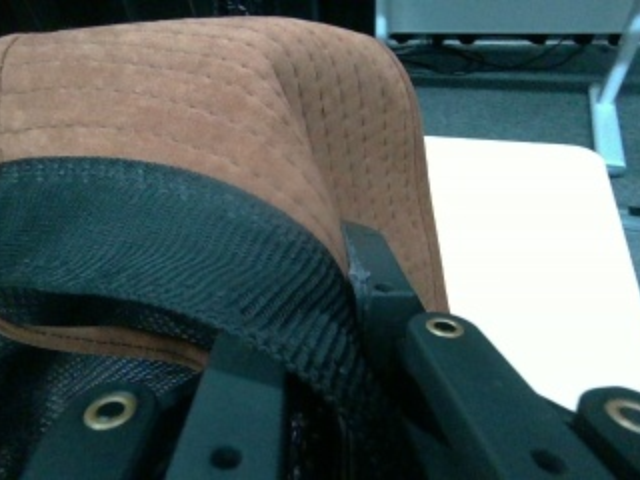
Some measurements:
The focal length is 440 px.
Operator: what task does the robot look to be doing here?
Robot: Gripping or handling a hat
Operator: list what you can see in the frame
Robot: A brown hat with a dark mesh band, dark gripper fingers with brass-colored ringed holes, a white table surface, a grey metal leg, some cables and a carpeted floor.
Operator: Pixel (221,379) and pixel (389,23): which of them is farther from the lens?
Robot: Pixel (389,23)
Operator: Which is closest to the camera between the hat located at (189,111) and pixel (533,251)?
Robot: The hat located at (189,111)
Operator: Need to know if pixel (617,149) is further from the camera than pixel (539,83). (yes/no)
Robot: No
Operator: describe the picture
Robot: A close-up from the wrist camera shows dark gripper fingers at the bottom up against a brown stitched hat with a dark mesh band, with a white tabletop to the right and a carpeted floor behind.
